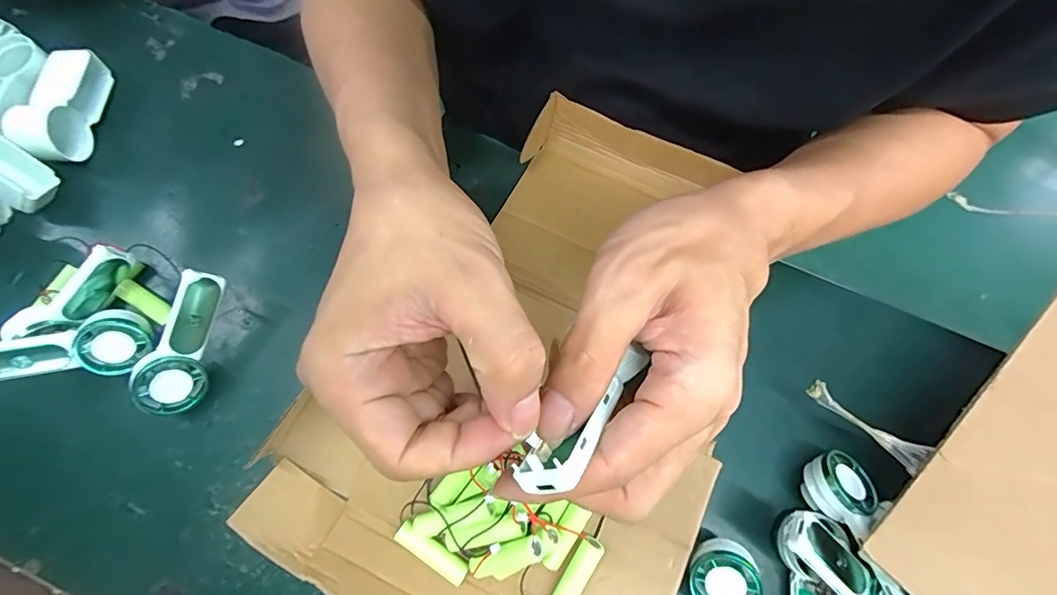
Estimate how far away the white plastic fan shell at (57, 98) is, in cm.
36.6
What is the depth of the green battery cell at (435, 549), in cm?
29.7
